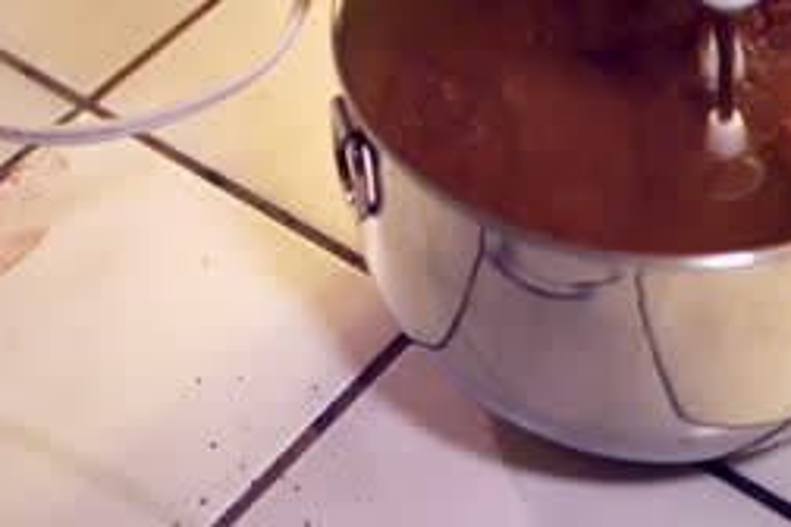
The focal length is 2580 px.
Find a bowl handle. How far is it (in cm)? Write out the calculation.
Position in the image: (356, 164)
Edge pixels: (337, 98), (368, 218)
Size in the image = √((368 − 337)² + (218 − 98)²) = 124 px
Physical size ≈ 3.7 cm
Distance from the camera = focal length × physical size ÷ size in the image = 2580 × 3.7 ÷ 124 = 77.0 cm
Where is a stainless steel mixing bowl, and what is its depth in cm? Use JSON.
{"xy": [685, 305], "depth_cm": 72.1}
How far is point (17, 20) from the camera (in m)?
0.978
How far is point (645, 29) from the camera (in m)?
0.859
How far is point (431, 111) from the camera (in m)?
0.822
